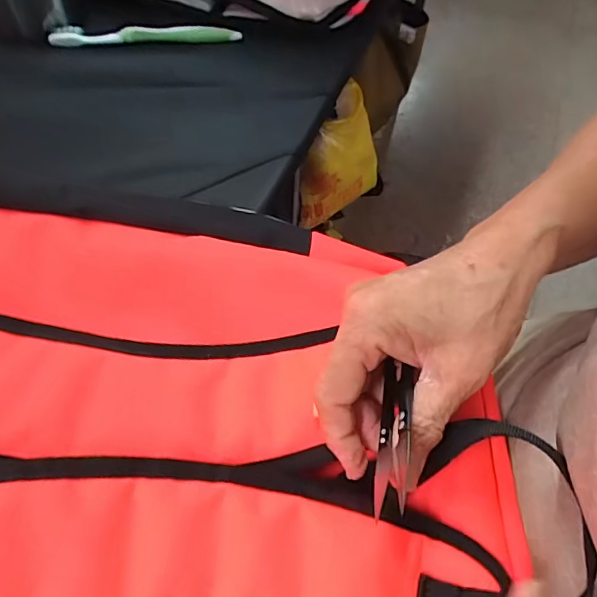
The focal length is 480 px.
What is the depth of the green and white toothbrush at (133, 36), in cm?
49.2
